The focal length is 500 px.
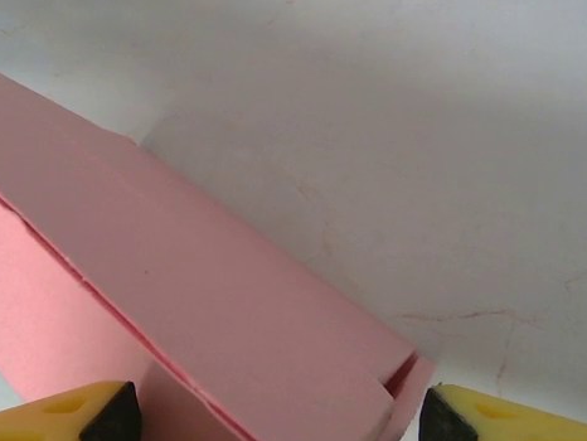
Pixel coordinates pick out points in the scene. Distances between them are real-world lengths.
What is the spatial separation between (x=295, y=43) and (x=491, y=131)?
89mm

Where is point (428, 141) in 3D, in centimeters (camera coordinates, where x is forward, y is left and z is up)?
(19.0, -5.1, 3.0)

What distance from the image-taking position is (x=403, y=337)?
0.582 feet

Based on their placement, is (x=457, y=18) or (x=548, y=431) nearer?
(x=548, y=431)

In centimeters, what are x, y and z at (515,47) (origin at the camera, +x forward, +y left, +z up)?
(18.7, -8.2, 6.4)

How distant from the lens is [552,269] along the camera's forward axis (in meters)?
0.169

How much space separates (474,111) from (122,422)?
0.525ft

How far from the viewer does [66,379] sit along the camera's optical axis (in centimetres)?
10.0

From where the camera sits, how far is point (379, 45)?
0.203m

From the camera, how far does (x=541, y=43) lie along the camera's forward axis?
0.185 m

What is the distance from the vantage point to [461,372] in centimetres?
17.0

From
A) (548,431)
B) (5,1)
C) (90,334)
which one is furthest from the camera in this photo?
(5,1)

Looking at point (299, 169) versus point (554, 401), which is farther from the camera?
point (299, 169)

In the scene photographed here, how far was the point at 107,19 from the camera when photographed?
9.81 inches

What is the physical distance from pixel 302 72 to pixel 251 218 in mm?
66

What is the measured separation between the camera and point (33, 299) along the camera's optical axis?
0.101 meters

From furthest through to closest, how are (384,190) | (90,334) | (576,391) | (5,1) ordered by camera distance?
1. (5,1)
2. (384,190)
3. (576,391)
4. (90,334)

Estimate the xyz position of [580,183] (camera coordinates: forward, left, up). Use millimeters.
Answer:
(172, -98, 13)

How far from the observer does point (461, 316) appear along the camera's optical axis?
174mm

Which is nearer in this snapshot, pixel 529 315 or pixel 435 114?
pixel 529 315

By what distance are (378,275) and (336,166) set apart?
0.151 ft

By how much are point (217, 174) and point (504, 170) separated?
0.113 m
